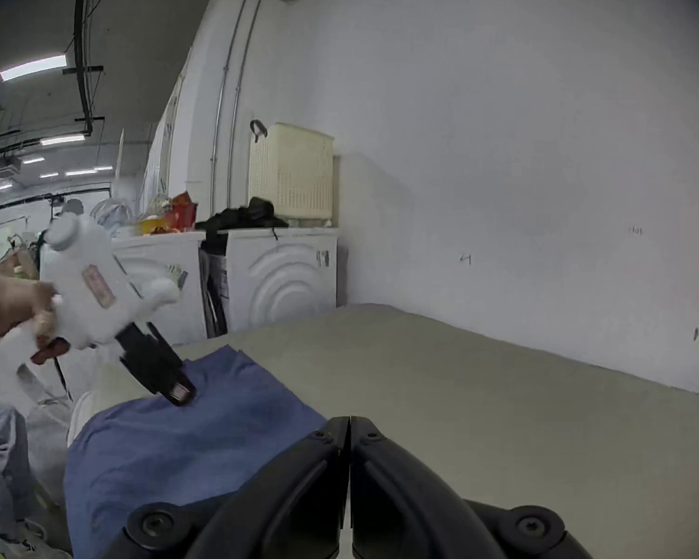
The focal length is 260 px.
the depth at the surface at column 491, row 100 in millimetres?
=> 794mm
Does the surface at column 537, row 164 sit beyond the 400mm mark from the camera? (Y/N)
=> Y
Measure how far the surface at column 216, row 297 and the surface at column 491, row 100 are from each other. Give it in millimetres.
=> 1327mm
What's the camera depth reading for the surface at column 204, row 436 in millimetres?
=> 340mm
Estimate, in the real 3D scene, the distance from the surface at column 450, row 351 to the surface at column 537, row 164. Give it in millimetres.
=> 727mm
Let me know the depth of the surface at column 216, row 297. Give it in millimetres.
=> 939mm
